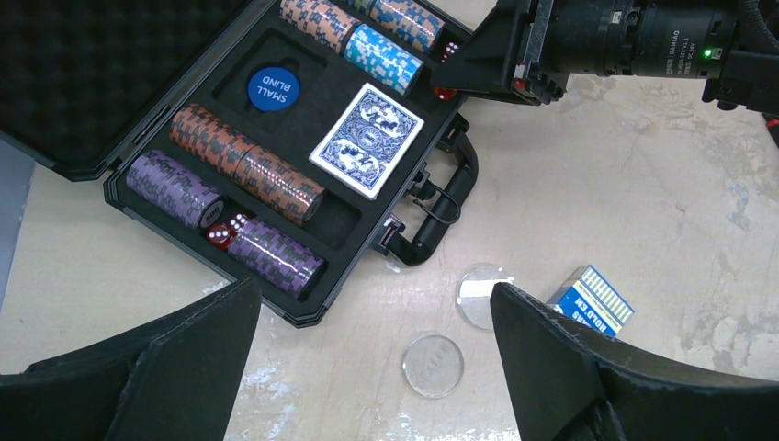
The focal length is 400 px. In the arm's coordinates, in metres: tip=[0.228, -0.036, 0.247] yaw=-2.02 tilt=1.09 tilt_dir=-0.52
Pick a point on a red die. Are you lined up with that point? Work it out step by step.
Red die: at (220, 236)
Spot straight below the gripper: (351, 307)
Offset right in the image: about -0.113 m
Offset up in the image: about 0.054 m
Image right, in the arm's axes = (cos(yaw), sin(yaw)) = (cos(-2.02), sin(-2.02)) = (-0.434, -0.901)
Image up, in the arm's axes = (-sin(yaw), cos(yaw)) = (0.901, -0.434)
Move = offset right * image right + offset up * image up = -0.113 * (-0.434, -0.901) + 0.054 * (0.901, -0.434) = (0.098, 0.078) m
Goal = tip + move = (0.228, -0.036) + (0.098, 0.078) = (0.326, 0.042) m
Length of the move = sqrt(0.098^2 + 0.078^2) = 0.125 m
Lined up (within 0.02 m)? 0.125 >= 0.02, so no
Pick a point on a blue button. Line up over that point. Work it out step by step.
Blue button: at (274, 84)
Spot straight below the gripper: (351, 307)
Offset right in the image: about -0.082 m
Offset up in the image: about 0.206 m
Image right, in the arm's axes = (cos(yaw), sin(yaw)) = (cos(-2.02), sin(-2.02)) = (-0.434, -0.901)
Image up, in the arm's axes = (-sin(yaw), cos(yaw)) = (0.901, -0.434)
Move = offset right * image right + offset up * image up = -0.082 * (-0.434, -0.901) + 0.206 * (0.901, -0.434) = (0.221, -0.016) m
Goal = tip + move = (0.228, -0.036) + (0.221, -0.016) = (0.449, -0.052) m
Length of the move = sqrt(0.221^2 + (-0.016)^2) = 0.222 m
Lined up before moving (within 0.02 m)? 0.222 >= 0.02, so no
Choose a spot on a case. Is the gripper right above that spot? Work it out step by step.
Case: at (107, 63)
Spot straight below the gripper: (351, 307)
Offset right in the image: about -0.208 m
Offset up in the image: about 0.188 m
Image right, in the arm's axes = (cos(yaw), sin(yaw)) = (cos(-2.02), sin(-2.02)) = (-0.434, -0.901)
Image up, in the arm's axes = (-sin(yaw), cos(yaw)) = (0.901, -0.434)
Move = offset right * image right + offset up * image up = -0.208 * (-0.434, -0.901) + 0.188 * (0.901, -0.434) = (0.260, 0.106) m
Goal = tip + move = (0.228, -0.036) + (0.260, 0.106) = (0.488, 0.070) m
Length of the move = sqrt(0.260^2 + 0.106^2) = 0.281 m
Lined up (within 0.02 m)? 0.281 >= 0.02, so no
